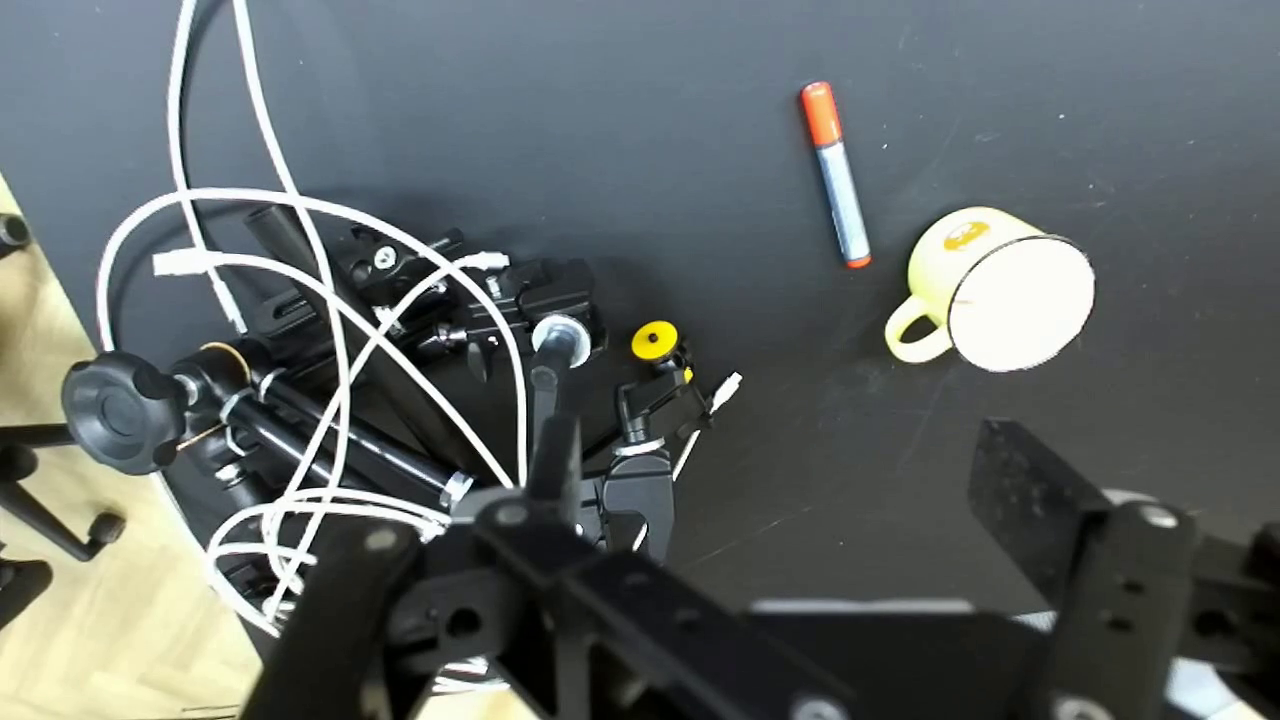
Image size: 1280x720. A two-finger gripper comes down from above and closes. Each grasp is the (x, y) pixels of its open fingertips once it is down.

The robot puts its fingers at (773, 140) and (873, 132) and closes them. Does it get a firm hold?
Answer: Yes

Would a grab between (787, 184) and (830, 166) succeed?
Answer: No

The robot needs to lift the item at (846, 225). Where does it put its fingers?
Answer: [[806, 187], [859, 167]]

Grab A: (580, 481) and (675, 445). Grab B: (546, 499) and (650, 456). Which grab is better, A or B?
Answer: A

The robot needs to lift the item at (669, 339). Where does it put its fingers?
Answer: [[578, 485], [685, 460]]

